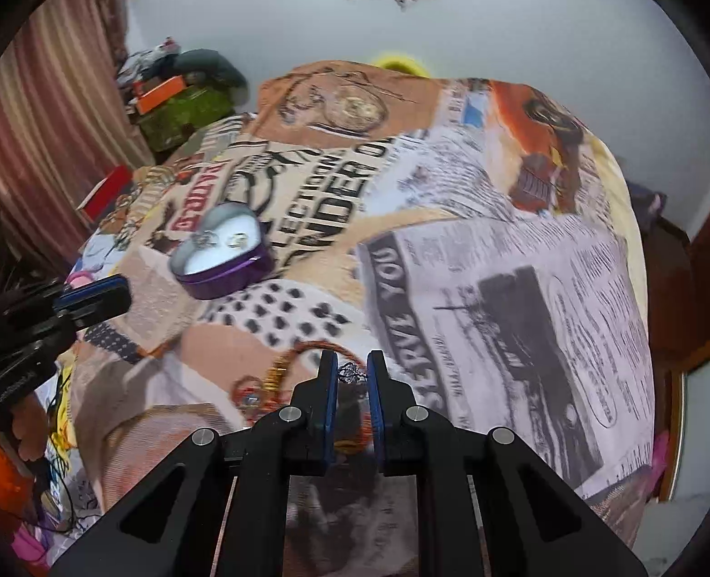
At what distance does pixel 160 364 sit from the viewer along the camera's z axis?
16.1 cm

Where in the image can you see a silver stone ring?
(351, 373)

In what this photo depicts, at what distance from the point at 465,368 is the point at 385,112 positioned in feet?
1.740

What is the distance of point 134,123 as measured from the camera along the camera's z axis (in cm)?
106.9

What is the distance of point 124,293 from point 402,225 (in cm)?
19.9

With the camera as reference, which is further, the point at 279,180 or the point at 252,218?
the point at 279,180

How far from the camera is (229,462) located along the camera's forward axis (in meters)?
0.061

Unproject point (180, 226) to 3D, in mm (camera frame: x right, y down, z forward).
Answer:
(-214, -78, 292)

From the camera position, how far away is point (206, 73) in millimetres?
1039

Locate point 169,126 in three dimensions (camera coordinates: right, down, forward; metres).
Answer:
(-1.016, -0.902, 1.107)

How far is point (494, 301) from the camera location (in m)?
0.188

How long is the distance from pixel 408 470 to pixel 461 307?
0.456ft

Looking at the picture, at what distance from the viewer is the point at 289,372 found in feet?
0.489

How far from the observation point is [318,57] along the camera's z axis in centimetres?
104.8

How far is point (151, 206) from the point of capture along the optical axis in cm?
66.1

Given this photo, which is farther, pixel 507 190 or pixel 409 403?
pixel 507 190

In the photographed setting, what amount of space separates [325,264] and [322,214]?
0.094 meters

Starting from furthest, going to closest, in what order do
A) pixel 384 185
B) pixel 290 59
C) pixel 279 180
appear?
pixel 290 59 → pixel 279 180 → pixel 384 185
